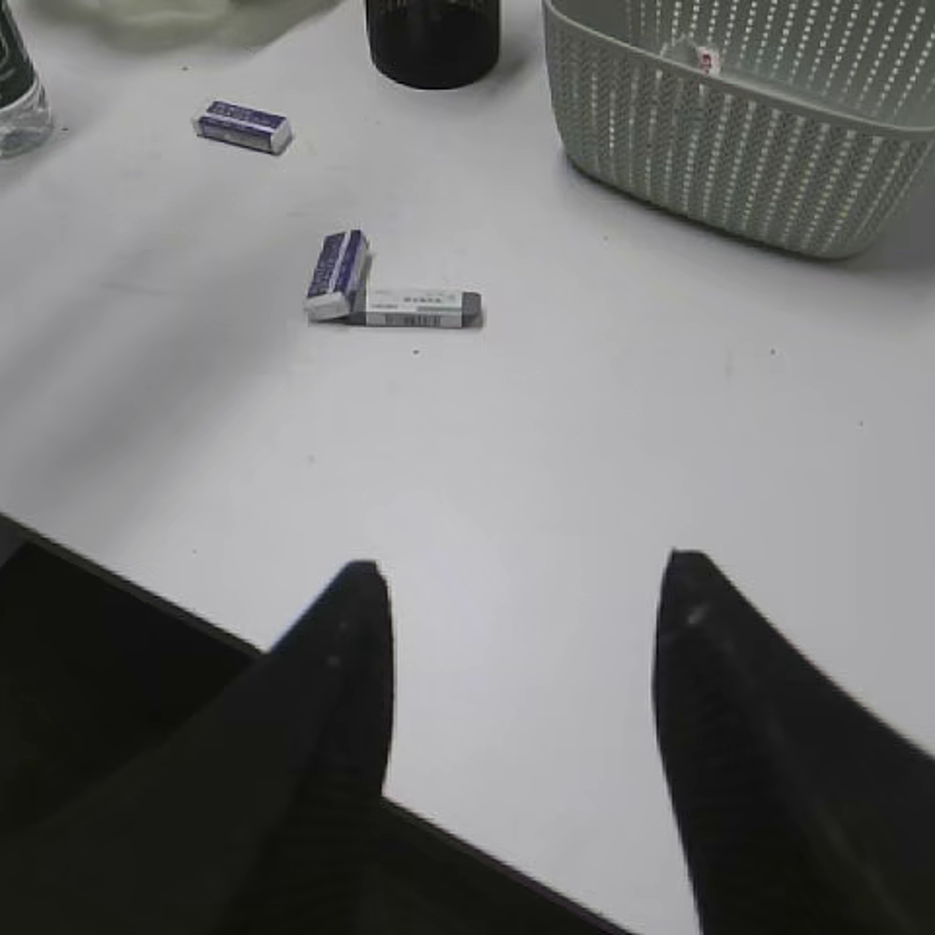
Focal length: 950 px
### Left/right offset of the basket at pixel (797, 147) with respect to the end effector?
4.8 inches right

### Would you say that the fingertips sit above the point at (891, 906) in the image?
yes

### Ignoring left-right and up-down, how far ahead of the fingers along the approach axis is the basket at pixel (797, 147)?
13.0 inches

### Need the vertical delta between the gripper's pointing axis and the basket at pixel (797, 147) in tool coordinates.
0.5 inches up

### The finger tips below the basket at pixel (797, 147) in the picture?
yes

